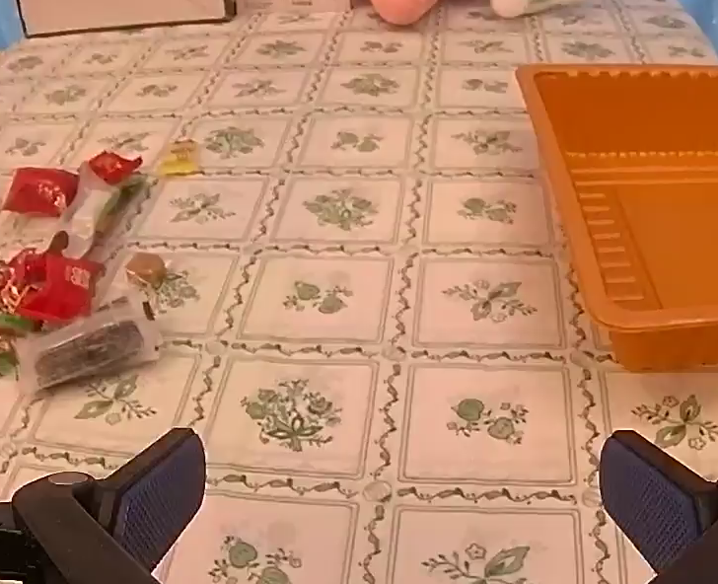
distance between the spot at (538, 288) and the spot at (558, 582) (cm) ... 18.9
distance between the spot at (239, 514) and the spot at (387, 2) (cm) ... 55.7
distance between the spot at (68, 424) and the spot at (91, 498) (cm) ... 31.7
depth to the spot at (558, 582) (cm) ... 29.4
